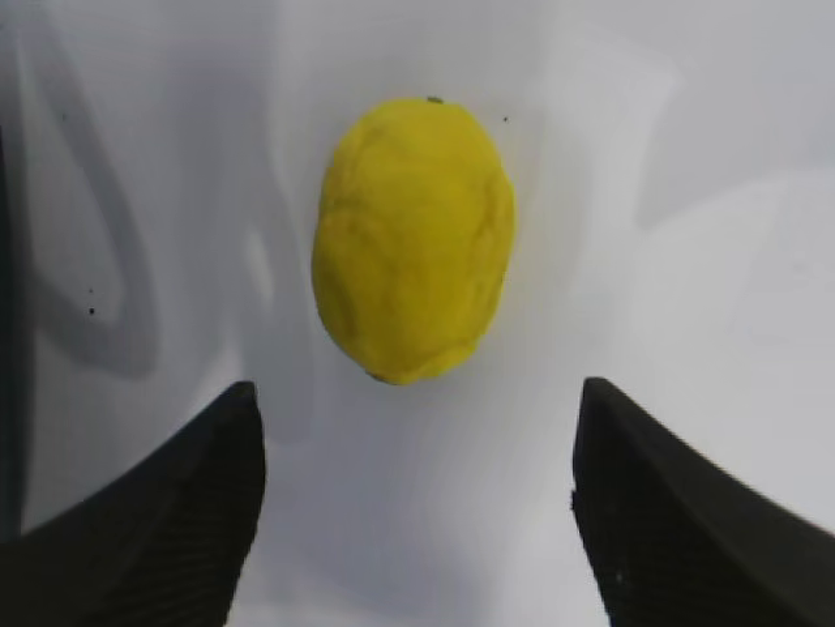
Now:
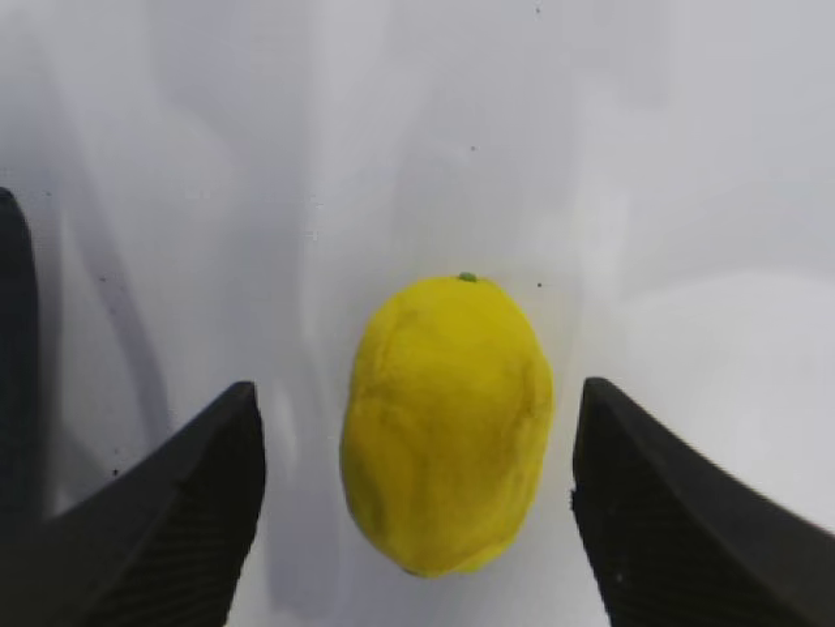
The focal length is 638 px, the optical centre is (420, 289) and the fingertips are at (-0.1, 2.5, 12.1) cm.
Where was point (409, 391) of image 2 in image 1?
[377, 202]
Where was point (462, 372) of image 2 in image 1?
[429, 185]
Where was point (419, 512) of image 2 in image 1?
[387, 316]
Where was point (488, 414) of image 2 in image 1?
[453, 225]
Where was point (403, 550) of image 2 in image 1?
[372, 352]
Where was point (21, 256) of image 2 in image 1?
out of view
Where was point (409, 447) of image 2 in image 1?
[377, 254]
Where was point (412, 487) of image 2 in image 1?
[381, 292]
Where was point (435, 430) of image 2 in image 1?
[402, 238]
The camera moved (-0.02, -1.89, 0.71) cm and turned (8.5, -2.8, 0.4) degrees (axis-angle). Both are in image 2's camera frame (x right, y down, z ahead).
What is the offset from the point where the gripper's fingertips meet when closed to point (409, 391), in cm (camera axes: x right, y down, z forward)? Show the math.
In image 1: (377, 202)
Lens distortion: small
Without the rotation = (377, 202) rotated by (-8.5, 2.8, -0.4) degrees = (408, 297)
Disparity in y = 297 − 391 = -94 px
Pixels from centre = 297 − 289 = 8 px
Depth = (focal length × move down − pixels from centre × move ahead) / disparity = (638 × (-1.89) − 8 × 0.71) / (-94) = (-1205.82 − 5.68) / (-94) = -1211.5 / (-94) = 12.9 cm
Right of the camera = (x − centre x) × depth / focal length = (409 − 420) × 12.9 / 638 = -0.2 cm
Down from the camera = (y − centre y) × depth / focal length = (391 − 289) × 12.9 / 638 = 2.1 cm
From the fingertips = (right, down, depth) − fingertips = (-0.2, 2.1, 12.9) − (-0.1, 2.5, 12.1) = (-0.1, -0.4, 0.8) cm
Between the fingers? maybe
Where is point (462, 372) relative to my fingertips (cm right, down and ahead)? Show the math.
In image 1: (429, 185)
Lens distortion: small
Without the rotation = (429, 185) rotated by (-8.5, 2.8, -0.4) degrees = (460, 280)
Disparity in y = 280 − 372 = -92 px
Pixels from centre = 280 − 289 = -9 px
Depth = (focal length × move down − pixels from centre × move ahead) / disparity = (638 × (-1.89) − (-9) × 0.71) / (-92) = (-1205.82 − (-6.39)) / (-92) = -1199.43 / (-92) = 13.0 cm
Right of the camera = (x − centre x) × depth / focal length = (462 − 420) × 13.0 / 638 = 0.9 cm
Down from the camera = (y − centre y) × depth / focal length = (372 − 289) × 13.0 / 638 = 1.7 cm
From the fingertips = (right, down, depth) − fingertips = (0.9, 1.7, 13.0) − (-0.1, 2.5, 12.1) = (1.0, -0.8, 0.9) cm
Between the fingers? maybe
